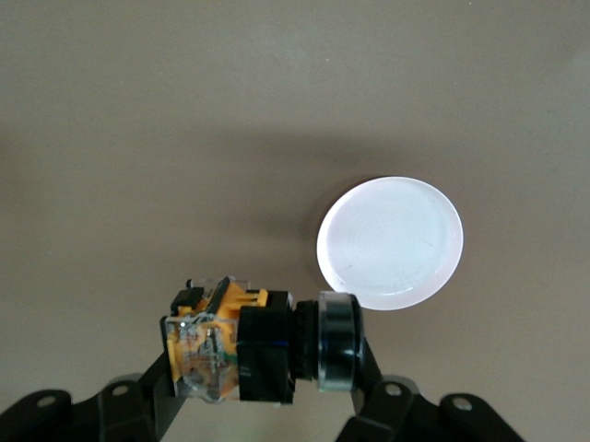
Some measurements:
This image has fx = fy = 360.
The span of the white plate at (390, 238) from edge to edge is 18 centimetres.
